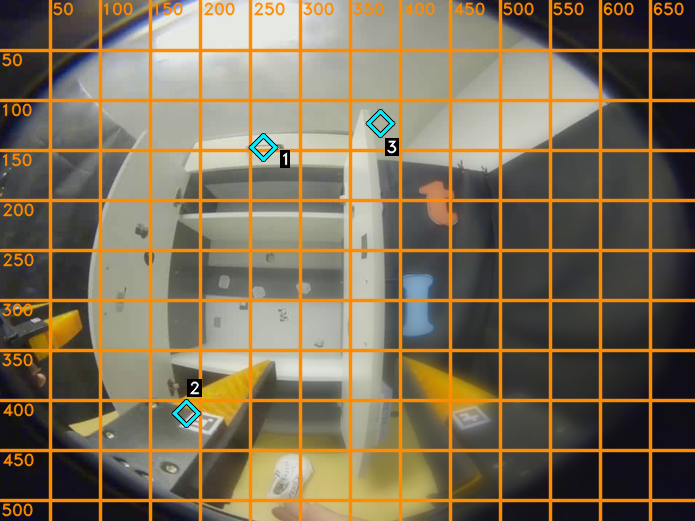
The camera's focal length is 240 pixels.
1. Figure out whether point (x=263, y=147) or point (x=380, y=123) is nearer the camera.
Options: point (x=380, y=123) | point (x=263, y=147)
point (x=263, y=147)
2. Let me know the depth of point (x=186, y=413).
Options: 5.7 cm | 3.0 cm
5.7 cm
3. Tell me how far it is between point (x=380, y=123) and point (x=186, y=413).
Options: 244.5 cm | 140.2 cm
244.5 cm
